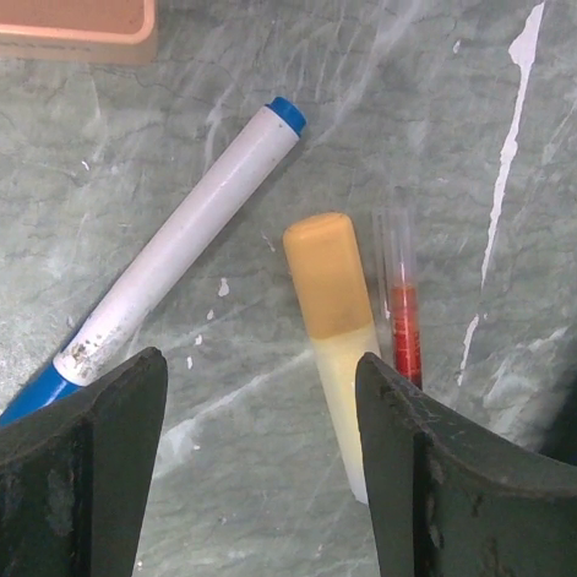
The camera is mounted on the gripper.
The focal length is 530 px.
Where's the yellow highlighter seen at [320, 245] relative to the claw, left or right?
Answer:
Pretty sure it's right.
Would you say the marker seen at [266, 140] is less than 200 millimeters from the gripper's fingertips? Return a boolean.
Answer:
True
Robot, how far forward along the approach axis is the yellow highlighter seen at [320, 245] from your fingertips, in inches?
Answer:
That'd be 1.6 inches.
